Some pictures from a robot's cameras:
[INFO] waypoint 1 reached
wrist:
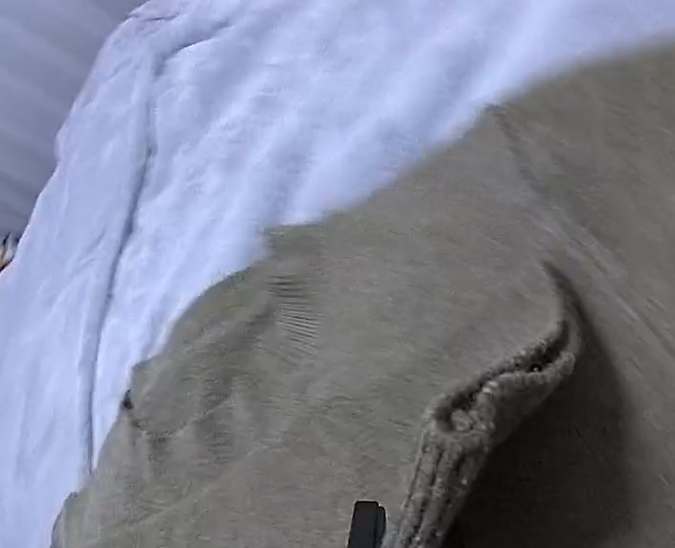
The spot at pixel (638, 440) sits 4.0 inches from the camera.
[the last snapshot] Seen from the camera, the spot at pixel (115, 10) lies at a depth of 60.3 inches.
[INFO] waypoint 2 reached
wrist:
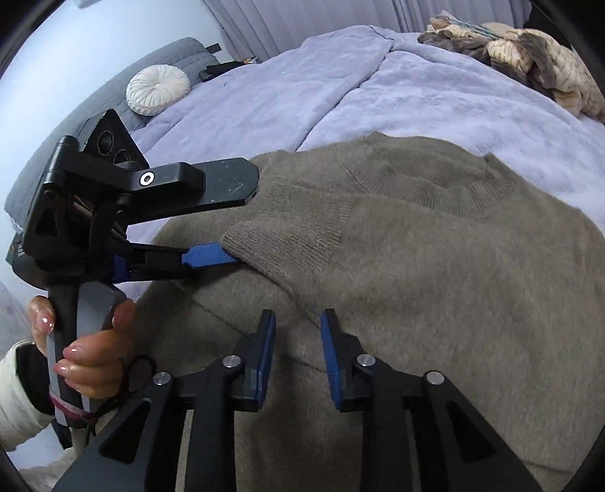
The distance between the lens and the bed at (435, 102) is 7.7 inches.
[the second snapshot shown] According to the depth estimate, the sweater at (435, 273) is 4.5 inches from the camera.
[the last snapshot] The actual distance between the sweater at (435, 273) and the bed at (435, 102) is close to 9.0 inches.
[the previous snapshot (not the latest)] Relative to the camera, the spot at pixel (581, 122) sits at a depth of 5.8 inches.
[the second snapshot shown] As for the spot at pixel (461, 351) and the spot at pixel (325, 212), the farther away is the spot at pixel (325, 212).
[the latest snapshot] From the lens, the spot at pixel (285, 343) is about 5.2 inches away.
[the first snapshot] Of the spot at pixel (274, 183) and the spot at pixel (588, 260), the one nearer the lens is the spot at pixel (588, 260).
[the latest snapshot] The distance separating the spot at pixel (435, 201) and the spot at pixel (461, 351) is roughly 4.2 inches.
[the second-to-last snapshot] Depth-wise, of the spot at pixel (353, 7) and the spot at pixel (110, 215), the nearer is the spot at pixel (353, 7).
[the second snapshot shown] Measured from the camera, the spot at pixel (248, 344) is 3.5 inches away.
